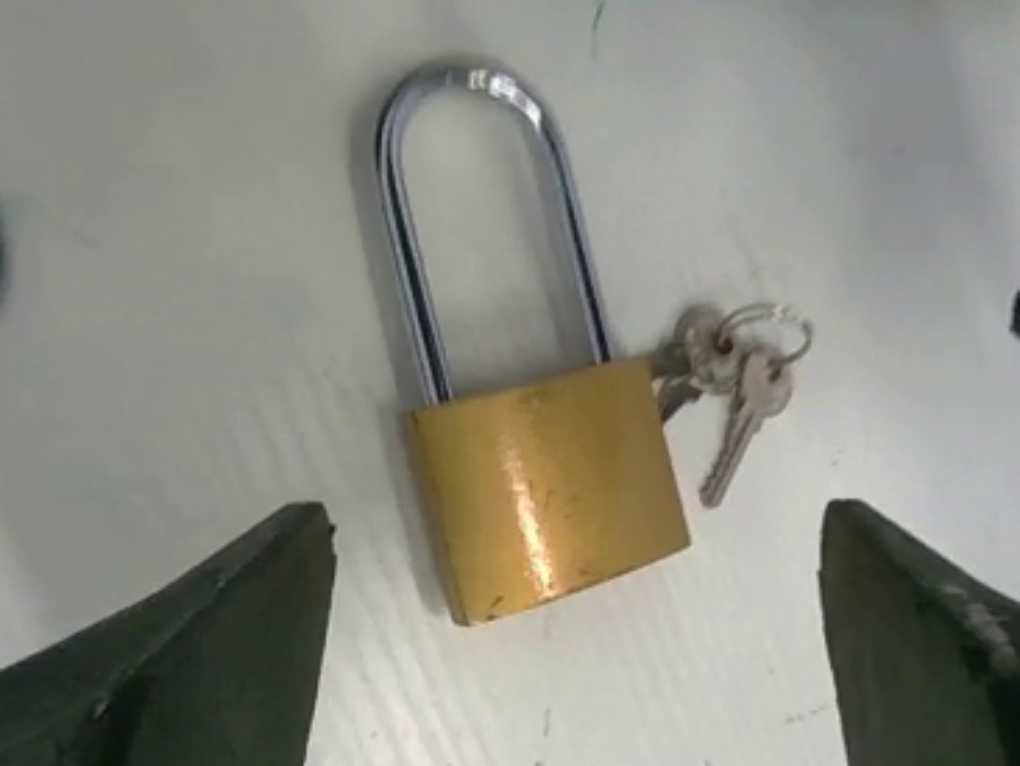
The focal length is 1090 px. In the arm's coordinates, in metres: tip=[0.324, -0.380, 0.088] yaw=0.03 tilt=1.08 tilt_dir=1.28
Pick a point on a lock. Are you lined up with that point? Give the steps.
Lock: pixel (547, 477)
Spot straight below the gripper: (370, 520)
Error right in the image ~ 0.032 m
Error up in the image ~ 0.008 m
Image right, in the arm's axes = (cos(yaw), sin(yaw)) = (cos(0.03), sin(0.03)) = (1.000, 0.030)
Image up, in the arm's axes = (-sin(yaw), cos(yaw)) = (-0.030, 1.000)
Move = error right * image right + error up * image up = 0.032 * (1.000, 0.030) + 0.008 * (-0.030, 1.000) = (0.032, 0.009) m
New position = tip + move = (0.324, -0.380) + (0.032, 0.009) = (0.356, -0.371) m
Distance to move = sqrt(0.032**2 + 0.009**2) = 0.033 m
Lined up (within 0.02 m)? 0.033 >= 0.02, so no
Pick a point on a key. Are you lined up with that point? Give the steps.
Key: pixel (762, 394)
Spot straight below the gripper: (370, 520)
Error right in the image ~ 0.099 m
Error up in the image ~ 0.030 m
Image right, in the arm's axes = (cos(yaw), sin(yaw)) = (cos(0.03), sin(0.03)) = (1.000, 0.030)
Image up, in the arm's axes = (-sin(yaw), cos(yaw)) = (-0.030, 1.000)
Move = error right * image right + error up * image up = 0.099 * (1.000, 0.030) + 0.030 * (-0.030, 1.000) = (0.098, 0.033) m
New position = tip + move = (0.324, -0.380) + (0.098, 0.033) = (0.422, -0.347) m
Distance to move = sqrt(0.098**2 + 0.033**2) = 0.103 m
Lined up (within 0.02 m)? 0.103 >= 0.02, so no
